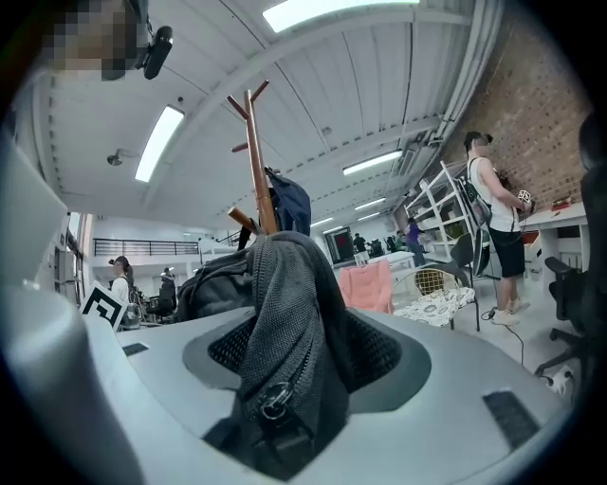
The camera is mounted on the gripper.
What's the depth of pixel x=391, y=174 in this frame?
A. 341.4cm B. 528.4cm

A

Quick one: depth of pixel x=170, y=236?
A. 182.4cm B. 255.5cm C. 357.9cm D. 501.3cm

C

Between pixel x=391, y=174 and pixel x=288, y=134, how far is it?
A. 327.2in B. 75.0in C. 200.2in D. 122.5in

D

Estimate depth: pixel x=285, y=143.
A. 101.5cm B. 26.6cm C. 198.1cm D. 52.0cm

C

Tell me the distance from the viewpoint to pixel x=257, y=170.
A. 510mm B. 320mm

B

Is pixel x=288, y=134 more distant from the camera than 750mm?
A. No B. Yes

B

